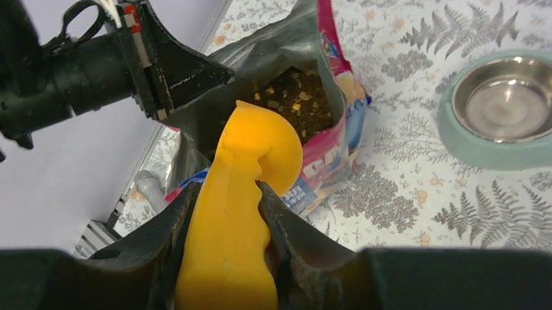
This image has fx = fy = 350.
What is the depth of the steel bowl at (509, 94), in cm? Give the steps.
Physical size ~ 11.1 cm
Edges: (508, 57), (508, 142)
Apparent size = 142 - 57 = 85 px
Depth = focal length * physical size / apparent size = 350 * 11.1 / 85 = 45.7 cm
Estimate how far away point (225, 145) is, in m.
0.180
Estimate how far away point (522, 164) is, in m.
0.422
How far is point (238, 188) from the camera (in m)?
0.122
